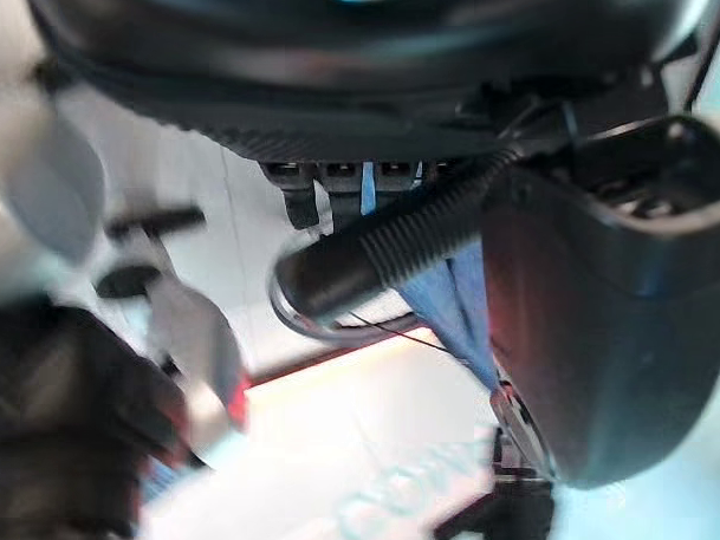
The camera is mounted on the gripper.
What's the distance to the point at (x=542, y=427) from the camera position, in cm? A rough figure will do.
7 centimetres.
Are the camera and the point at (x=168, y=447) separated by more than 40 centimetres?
No.
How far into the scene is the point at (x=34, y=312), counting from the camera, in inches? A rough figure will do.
9 inches.
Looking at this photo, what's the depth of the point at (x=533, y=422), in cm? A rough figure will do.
8 centimetres.
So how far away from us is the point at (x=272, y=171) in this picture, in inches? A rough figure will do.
4 inches.
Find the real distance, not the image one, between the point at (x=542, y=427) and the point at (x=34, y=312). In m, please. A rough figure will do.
0.27 metres.
